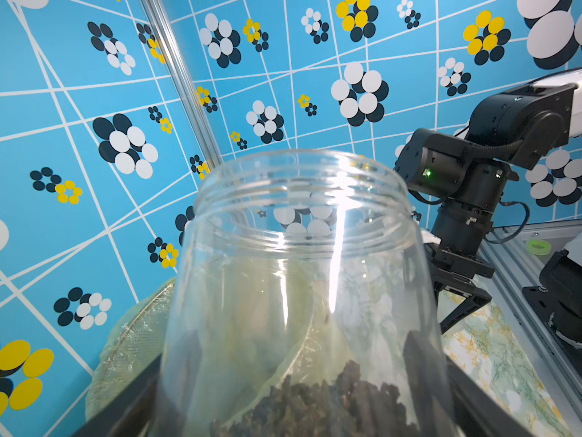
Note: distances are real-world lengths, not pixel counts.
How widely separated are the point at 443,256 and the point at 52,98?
627 mm

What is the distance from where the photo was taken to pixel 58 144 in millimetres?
412

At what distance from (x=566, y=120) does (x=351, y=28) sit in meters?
0.465

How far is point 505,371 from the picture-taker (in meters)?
0.416

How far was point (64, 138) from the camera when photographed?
420 millimetres

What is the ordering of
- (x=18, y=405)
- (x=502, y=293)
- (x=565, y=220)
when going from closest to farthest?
(x=18, y=405), (x=502, y=293), (x=565, y=220)

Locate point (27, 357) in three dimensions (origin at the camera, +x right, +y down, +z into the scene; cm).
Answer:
(-36.9, 18.1, 36.4)

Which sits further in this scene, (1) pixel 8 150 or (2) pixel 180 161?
(2) pixel 180 161

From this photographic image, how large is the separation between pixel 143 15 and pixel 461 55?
2.449ft

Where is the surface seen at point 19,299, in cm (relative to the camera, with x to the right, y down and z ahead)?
(-37.9, 10.6, 36.0)

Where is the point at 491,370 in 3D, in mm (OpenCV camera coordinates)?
(346, 244, 422)

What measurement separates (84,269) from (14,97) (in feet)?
0.865

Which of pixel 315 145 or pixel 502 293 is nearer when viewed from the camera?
pixel 502 293

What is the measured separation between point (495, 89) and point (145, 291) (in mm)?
882

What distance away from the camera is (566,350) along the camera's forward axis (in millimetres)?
409

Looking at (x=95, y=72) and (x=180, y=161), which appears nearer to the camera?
(x=95, y=72)

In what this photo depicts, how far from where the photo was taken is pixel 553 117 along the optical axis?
21.8 cm

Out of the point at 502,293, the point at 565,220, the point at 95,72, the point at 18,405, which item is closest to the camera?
the point at 18,405

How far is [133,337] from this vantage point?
0.344m

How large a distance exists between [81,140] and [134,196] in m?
0.130

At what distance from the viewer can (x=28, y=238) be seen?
0.371 metres

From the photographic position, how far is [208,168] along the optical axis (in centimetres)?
76.2

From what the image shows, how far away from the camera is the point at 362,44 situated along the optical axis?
0.547 m
